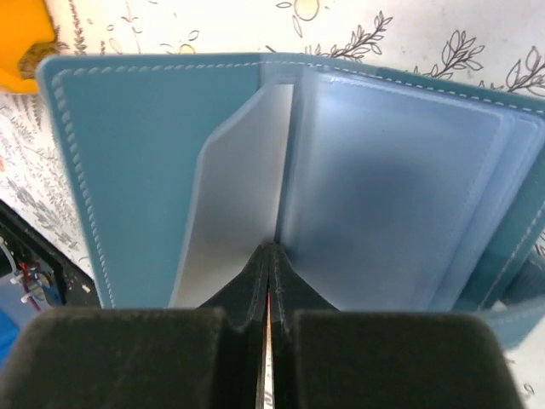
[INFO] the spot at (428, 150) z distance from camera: 9.7 centimeters.
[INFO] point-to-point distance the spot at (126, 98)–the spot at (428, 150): 8.5 centimeters.
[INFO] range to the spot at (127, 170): 9.5 centimeters.
